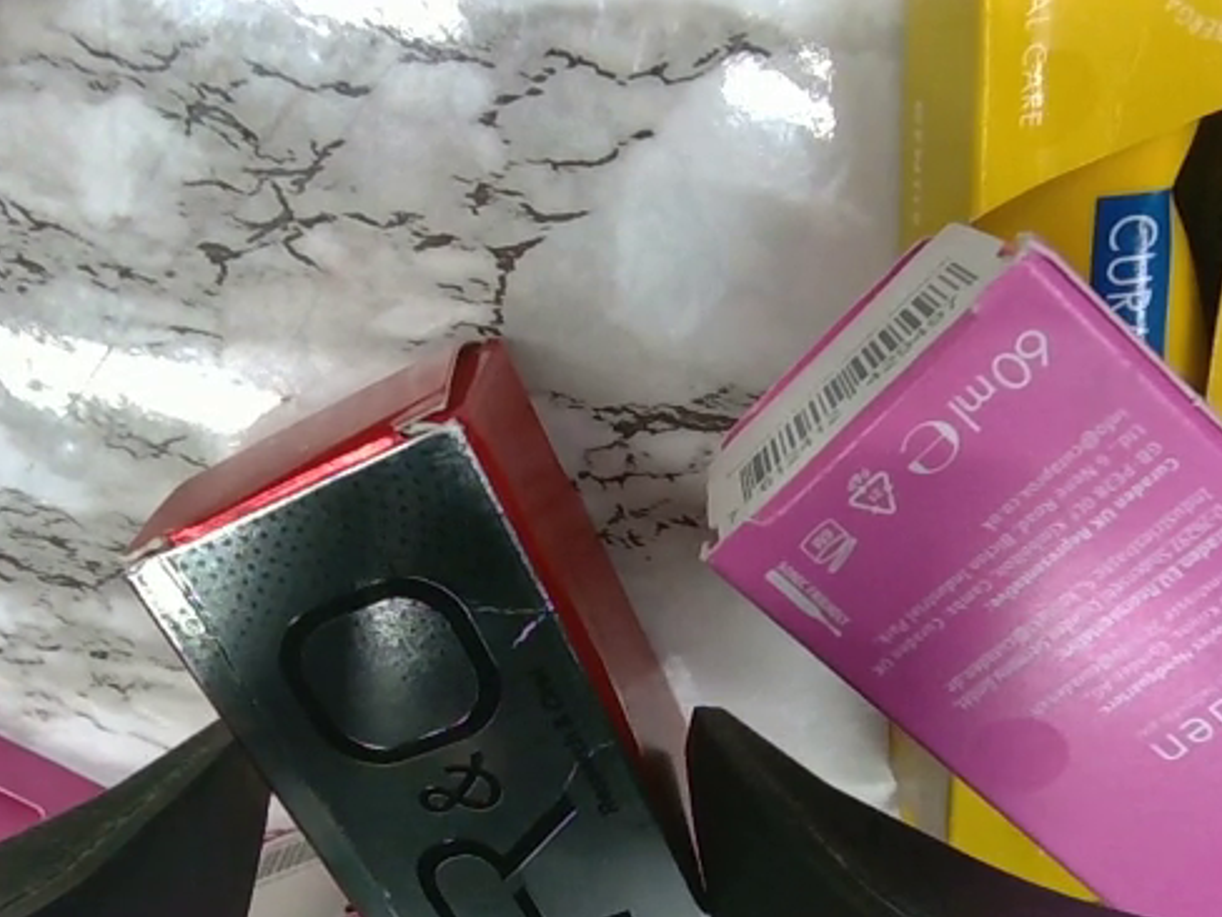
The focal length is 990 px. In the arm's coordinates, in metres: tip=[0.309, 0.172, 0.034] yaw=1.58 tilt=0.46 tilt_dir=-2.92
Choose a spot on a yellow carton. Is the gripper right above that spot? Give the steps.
Yellow carton: at (1128, 131)
Going straight down, the gripper lands at: (475, 731)
Offset right in the image ≈ 0.068 m
Offset up in the image ≈ 0.081 m
Image right, in the arm's axes = (cos(yaw), sin(yaw)) = (cos(1.58), sin(1.58)) = (-0.009, 1.000)
Image up, in the arm's axes = (-sin(yaw), cos(yaw)) = (-1.000, -0.009)
Move = offset right · image right + offset up · image up = 0.068 · (-0.009, 1.000) + 0.081 · (-1.000, -0.009) = (-0.082, 0.067) m
Target = tip + move = (0.309, 0.172) + (-0.082, 0.067) = (0.227, 0.239) m
Distance to move = √((-0.082)² + 0.067²) = 0.106 m
Lined up (within 0.02 m)? 0.106 ≥ 0.02, so no
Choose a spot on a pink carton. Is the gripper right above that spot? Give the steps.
Pink carton: at (985, 507)
Going straight down, the gripper lands at: (475, 731)
Offset right in the image ≈ 0.051 m
Offset up in the image ≈ 0.052 m
Image right, in the arm's axes = (cos(yaw), sin(yaw)) = (cos(1.58), sin(1.58)) = (-0.009, 1.000)
Image up, in the arm's axes = (-sin(yaw), cos(yaw)) = (-1.000, -0.009)
Move = offset right · image right + offset up · image up = 0.051 · (-0.009, 1.000) + 0.052 · (-1.000, -0.009) = (-0.052, 0.051) m
Target = tip + move = (0.309, 0.172) + (-0.052, 0.051) = (0.257, 0.223) m
Distance to move = √((-0.052)² + 0.051²) = 0.073 m
Lined up (within 0.02 m)? 0.073 ≥ 0.02, so no
